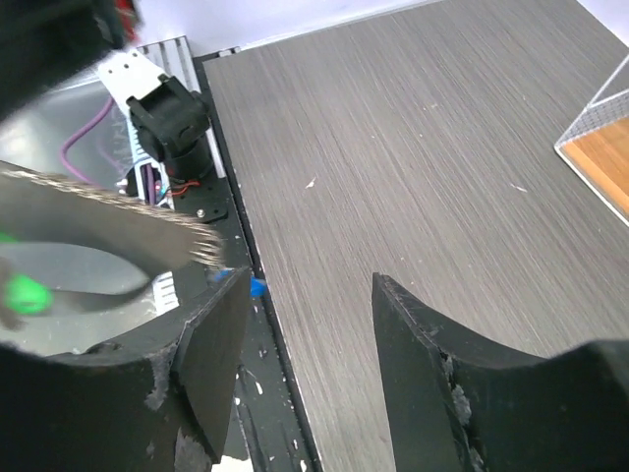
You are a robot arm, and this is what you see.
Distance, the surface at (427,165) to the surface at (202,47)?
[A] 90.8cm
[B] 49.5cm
B
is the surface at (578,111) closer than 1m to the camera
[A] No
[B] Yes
B
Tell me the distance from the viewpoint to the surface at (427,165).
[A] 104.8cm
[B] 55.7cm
B
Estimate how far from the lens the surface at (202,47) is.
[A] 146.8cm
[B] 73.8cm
B
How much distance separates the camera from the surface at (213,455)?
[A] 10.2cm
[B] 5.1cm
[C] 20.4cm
A
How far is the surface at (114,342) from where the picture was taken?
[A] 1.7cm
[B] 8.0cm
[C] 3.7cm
B
